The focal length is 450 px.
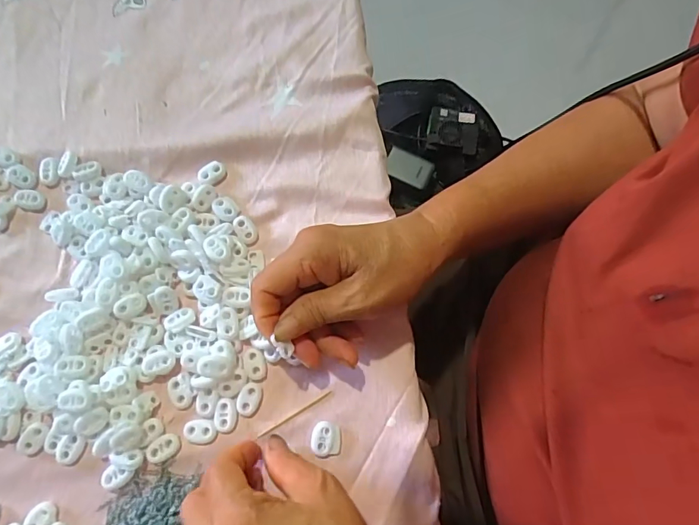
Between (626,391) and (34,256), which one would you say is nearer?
(626,391)

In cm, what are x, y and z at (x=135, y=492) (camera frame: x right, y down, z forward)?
(-14.4, 15.4, 30.5)

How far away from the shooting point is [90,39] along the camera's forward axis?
381 millimetres

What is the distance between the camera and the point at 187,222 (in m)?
0.336

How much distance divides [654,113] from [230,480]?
375 mm

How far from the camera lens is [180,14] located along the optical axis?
39.3 centimetres

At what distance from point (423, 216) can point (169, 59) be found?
267 millimetres

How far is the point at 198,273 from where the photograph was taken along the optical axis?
327 mm

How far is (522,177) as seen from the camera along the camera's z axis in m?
0.314

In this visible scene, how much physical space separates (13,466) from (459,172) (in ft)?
2.060

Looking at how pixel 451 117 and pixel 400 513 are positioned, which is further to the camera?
pixel 451 117

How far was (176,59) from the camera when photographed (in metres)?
0.384

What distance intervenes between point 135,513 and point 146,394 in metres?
0.074

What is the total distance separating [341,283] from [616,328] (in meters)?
0.153

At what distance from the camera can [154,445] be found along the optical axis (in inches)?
12.14

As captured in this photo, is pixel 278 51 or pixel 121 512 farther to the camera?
pixel 278 51

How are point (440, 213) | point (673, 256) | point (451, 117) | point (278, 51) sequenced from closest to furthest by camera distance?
point (673, 256), point (440, 213), point (278, 51), point (451, 117)

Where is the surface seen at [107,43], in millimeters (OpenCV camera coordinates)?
(-212, -191, 383)

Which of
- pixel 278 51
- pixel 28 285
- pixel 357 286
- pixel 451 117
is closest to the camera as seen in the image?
pixel 357 286

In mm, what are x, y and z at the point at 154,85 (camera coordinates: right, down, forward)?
(-167, -151, 376)

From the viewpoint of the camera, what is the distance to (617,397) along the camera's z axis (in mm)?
234

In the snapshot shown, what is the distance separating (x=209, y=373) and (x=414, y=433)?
0.146 metres

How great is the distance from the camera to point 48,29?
1.251 feet
